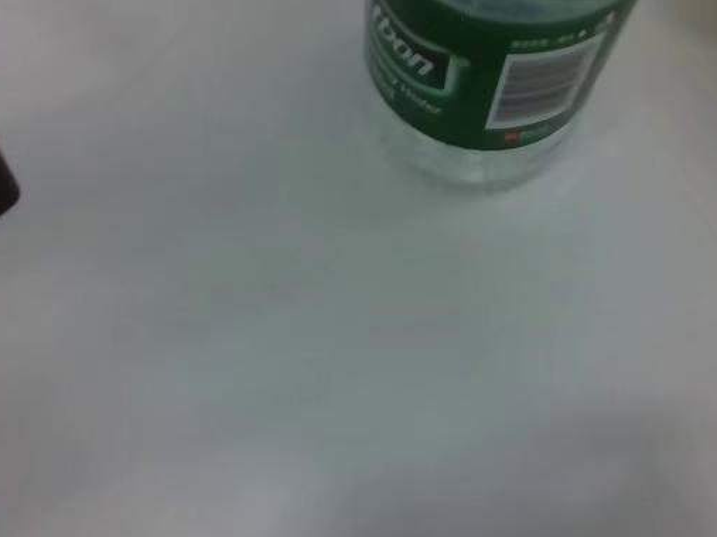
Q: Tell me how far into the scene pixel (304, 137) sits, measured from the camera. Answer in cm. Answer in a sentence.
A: The distance from the camera to pixel (304, 137) is 24.0 cm.
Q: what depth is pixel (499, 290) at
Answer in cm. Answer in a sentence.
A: From where the picture was taken, pixel (499, 290) is about 22.5 cm away.
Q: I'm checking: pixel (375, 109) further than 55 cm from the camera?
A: no
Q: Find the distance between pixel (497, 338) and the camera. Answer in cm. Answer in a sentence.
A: The z-distance from the camera to pixel (497, 338) is 22.1 cm.
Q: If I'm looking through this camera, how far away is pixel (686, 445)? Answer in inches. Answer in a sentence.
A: From the viewpoint of this photo, pixel (686, 445) is 8.4 in away.
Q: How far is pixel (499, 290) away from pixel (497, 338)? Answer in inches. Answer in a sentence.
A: The distance separating pixel (499, 290) and pixel (497, 338) is roughly 0.5 in.
